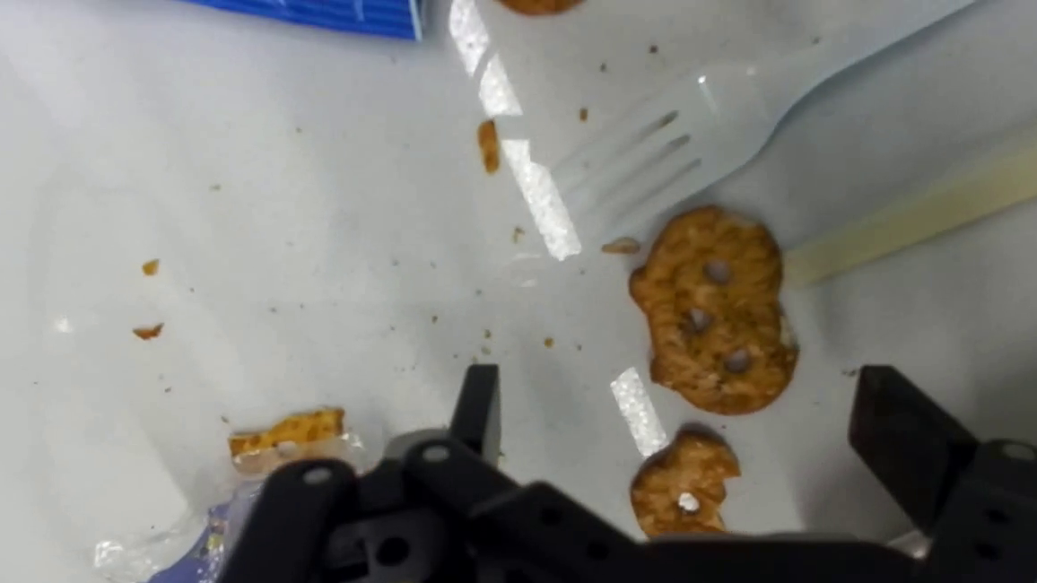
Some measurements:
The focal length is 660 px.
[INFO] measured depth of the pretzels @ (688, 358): 18.5 centimetres
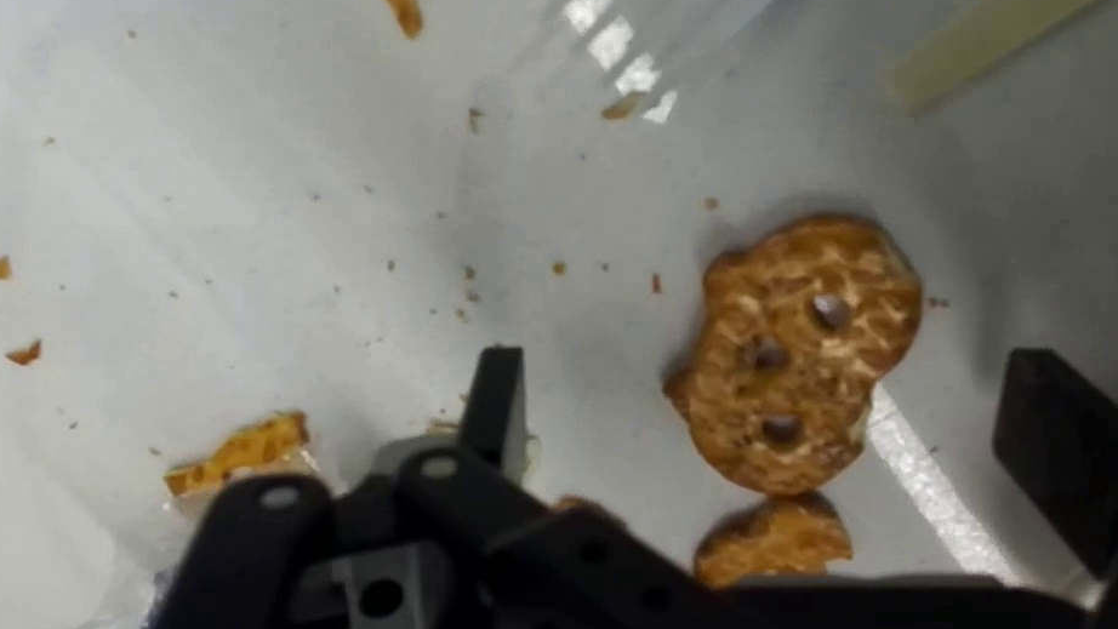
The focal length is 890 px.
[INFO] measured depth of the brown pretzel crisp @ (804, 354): 16.8 centimetres
